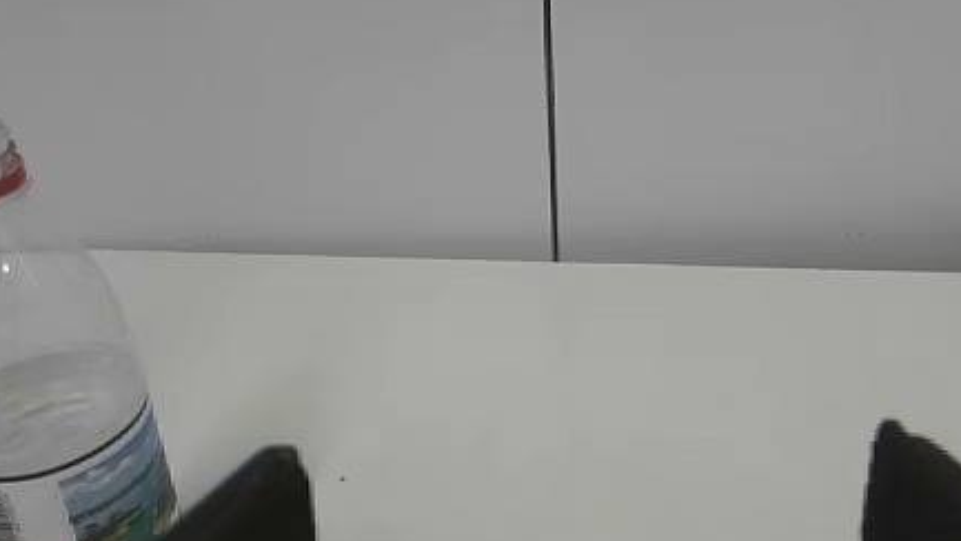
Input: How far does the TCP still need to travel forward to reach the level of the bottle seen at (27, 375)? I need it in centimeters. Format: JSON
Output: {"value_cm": 19}
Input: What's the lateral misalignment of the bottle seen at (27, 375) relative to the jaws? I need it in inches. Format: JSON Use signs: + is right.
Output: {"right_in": -6}
